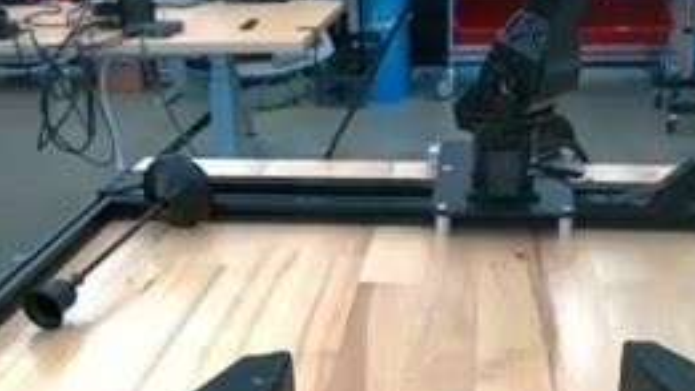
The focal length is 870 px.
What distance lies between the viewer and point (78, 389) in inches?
21.39

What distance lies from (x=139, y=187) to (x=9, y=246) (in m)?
2.417

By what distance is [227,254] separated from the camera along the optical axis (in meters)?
0.735

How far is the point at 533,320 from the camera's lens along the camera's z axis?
0.604 m

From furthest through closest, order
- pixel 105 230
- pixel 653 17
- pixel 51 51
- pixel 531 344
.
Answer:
pixel 653 17 → pixel 51 51 → pixel 105 230 → pixel 531 344

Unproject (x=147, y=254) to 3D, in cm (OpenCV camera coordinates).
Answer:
(-16.9, 5.1, 74.0)

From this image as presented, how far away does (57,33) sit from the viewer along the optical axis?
2.263 meters

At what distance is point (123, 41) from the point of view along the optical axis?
2.156 meters

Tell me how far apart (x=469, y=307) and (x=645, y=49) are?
4304 mm

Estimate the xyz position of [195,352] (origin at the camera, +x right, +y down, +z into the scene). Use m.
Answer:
(-0.102, 0.106, 0.581)

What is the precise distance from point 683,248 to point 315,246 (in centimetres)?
31.1

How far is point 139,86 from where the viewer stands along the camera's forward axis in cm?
394.1

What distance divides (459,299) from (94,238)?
341 mm

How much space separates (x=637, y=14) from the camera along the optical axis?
14.837 feet

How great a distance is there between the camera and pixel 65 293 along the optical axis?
619 mm

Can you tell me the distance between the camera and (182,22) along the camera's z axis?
7.717ft

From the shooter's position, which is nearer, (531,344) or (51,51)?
(531,344)

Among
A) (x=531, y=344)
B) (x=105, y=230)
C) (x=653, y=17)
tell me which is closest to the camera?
(x=531, y=344)

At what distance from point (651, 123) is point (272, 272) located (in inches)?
141.35

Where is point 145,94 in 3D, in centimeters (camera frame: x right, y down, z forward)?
(-90.0, -44.8, 392.7)

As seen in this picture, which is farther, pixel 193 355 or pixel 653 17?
pixel 653 17

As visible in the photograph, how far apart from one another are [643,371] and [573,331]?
514 mm
